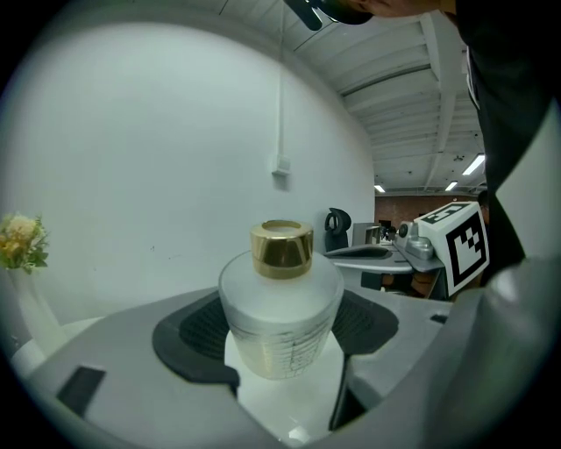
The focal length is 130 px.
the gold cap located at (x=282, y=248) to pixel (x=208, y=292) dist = 5.4 centimetres
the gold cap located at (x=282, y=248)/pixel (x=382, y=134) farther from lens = pixel (x=382, y=134)
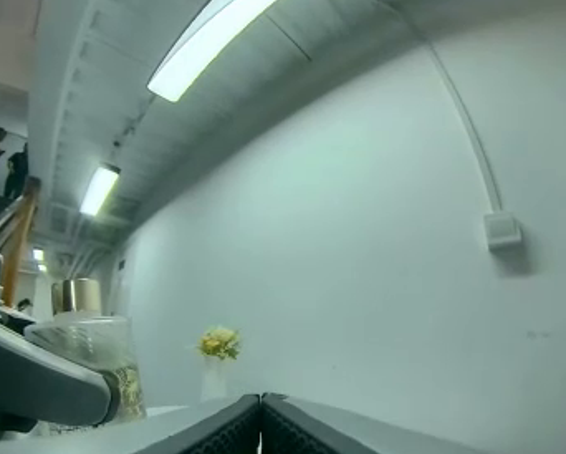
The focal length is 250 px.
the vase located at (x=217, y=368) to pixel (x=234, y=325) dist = 37.6 centimetres
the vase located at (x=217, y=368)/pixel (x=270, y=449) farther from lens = the vase located at (x=217, y=368)
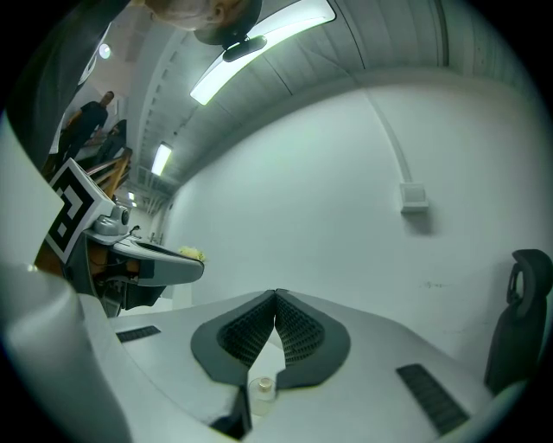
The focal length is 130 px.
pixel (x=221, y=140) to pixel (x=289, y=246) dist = 183.5 centimetres
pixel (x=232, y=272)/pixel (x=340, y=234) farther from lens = pixel (x=232, y=272)
